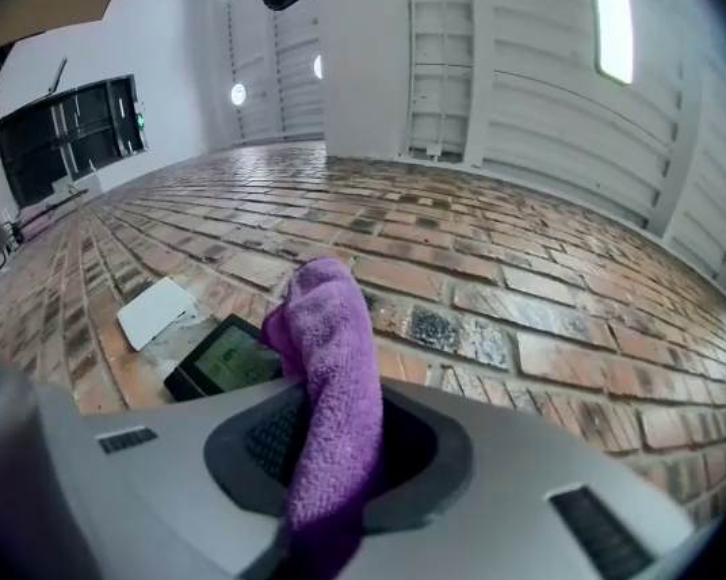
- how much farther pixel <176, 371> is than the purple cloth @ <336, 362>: 0.032 metres
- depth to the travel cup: no travel cup in this image
